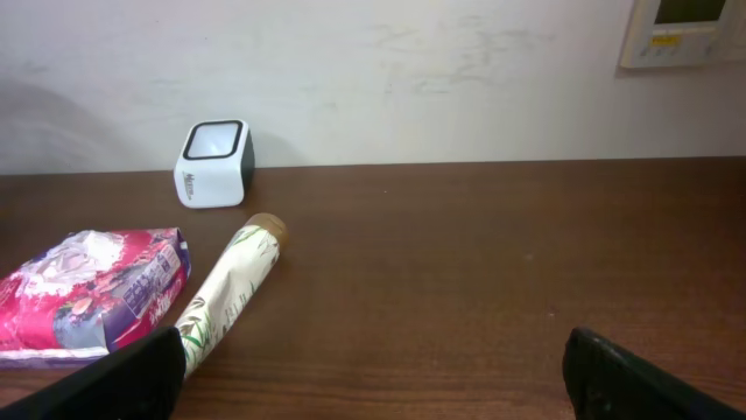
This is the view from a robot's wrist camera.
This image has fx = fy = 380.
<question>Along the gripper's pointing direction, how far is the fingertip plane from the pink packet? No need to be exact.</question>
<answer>About 16 centimeters.</answer>
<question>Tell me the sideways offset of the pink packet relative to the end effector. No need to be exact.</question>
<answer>21 centimeters left.</answer>
